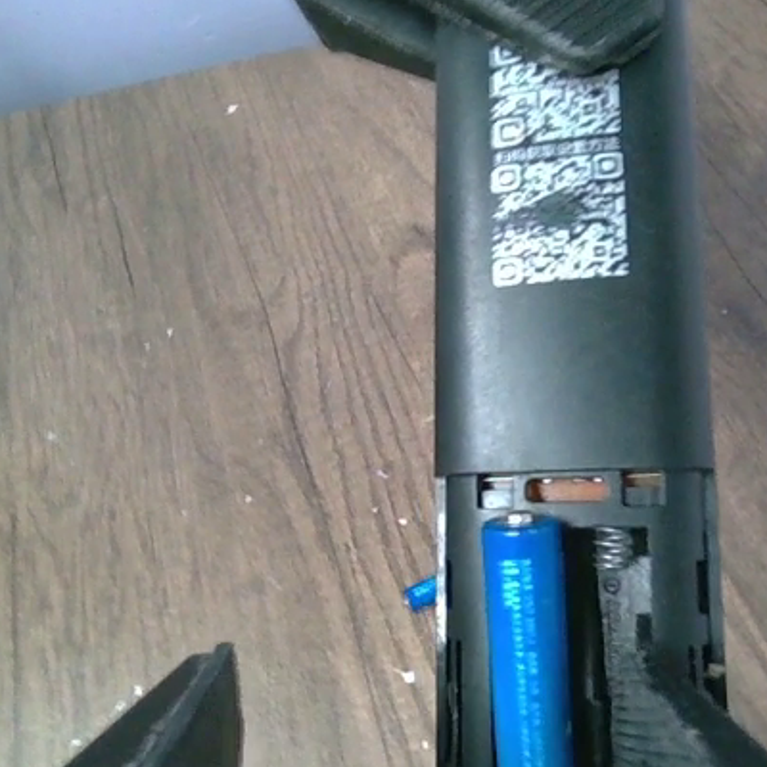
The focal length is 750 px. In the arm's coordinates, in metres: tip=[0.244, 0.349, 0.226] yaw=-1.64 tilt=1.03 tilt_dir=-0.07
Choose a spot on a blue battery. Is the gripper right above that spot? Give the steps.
Blue battery: at (524, 568)
Where the gripper would land: (458, 709)
Gap right in the picture ≈ 0.008 m
Gap up in the picture ≈ 0.014 m
Picture right, in the arm's axes = (cos(yaw), sin(yaw)) = (cos(-1.64), sin(-1.64)) = (-0.069, -0.998)
Picture up, in the arm's axes = (-sin(yaw), cos(yaw)) = (0.998, -0.069)
Move = gap right × picture right + gap up × picture up = 0.008 × (-0.069, -0.998) + 0.014 × (0.998, -0.069) = (0.013, -0.009) m
New position = tip + move = (0.244, 0.349) + (0.013, -0.009) = (0.257, 0.340) m
Length of the move = √(0.013² + (-0.009)²) = 0.016 m
Lined up (within 0.02 m)? 0.016 < 0.02, so yes
